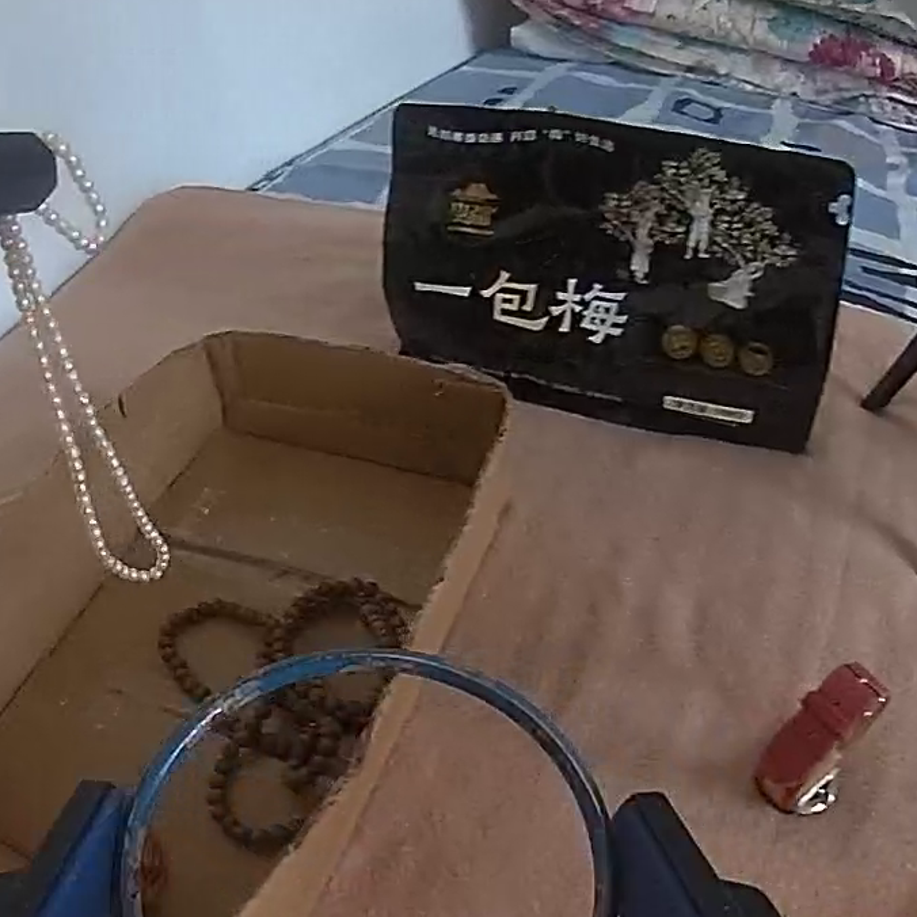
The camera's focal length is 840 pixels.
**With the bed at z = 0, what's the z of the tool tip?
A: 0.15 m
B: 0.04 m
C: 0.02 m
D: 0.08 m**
A: 0.15 m

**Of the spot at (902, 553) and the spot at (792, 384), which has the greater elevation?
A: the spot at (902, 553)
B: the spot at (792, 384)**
B: the spot at (792, 384)

